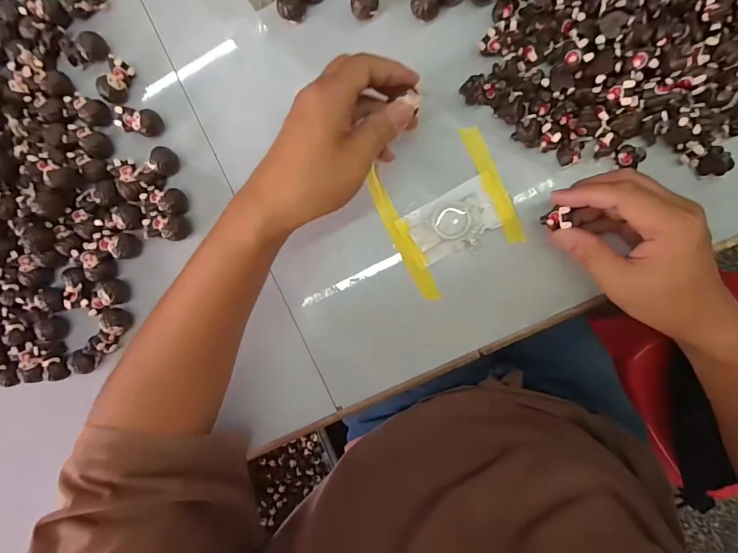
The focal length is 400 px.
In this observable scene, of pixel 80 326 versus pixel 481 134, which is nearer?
pixel 481 134

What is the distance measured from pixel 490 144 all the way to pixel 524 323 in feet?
0.526

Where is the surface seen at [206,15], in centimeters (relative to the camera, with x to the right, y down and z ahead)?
(-15.7, -25.1, 38.7)

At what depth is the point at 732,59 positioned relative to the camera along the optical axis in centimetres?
30.3

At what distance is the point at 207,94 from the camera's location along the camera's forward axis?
0.387 metres

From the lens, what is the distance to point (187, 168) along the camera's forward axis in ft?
1.279

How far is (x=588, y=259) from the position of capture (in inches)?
12.12

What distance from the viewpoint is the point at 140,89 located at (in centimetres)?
39.3

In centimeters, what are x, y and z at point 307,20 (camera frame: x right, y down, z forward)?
(-5.7, -23.7, 37.2)

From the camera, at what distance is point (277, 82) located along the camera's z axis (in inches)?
15.25

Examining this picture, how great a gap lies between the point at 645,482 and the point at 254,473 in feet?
2.795

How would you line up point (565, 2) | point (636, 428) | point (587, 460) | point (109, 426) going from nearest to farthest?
1. point (109, 426)
2. point (565, 2)
3. point (587, 460)
4. point (636, 428)

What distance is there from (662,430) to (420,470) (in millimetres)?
460

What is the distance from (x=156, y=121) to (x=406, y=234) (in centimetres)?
26.0

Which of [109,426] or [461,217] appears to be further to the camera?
[461,217]

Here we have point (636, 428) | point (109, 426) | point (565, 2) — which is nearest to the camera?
point (109, 426)

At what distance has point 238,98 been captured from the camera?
38.7cm

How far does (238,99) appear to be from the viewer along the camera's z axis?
0.387 m

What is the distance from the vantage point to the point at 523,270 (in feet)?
1.164

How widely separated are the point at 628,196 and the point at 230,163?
336 mm

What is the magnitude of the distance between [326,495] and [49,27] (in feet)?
1.677

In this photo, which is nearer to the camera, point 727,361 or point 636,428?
point 727,361

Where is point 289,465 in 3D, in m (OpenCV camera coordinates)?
(-0.202, 0.480, 1.020)
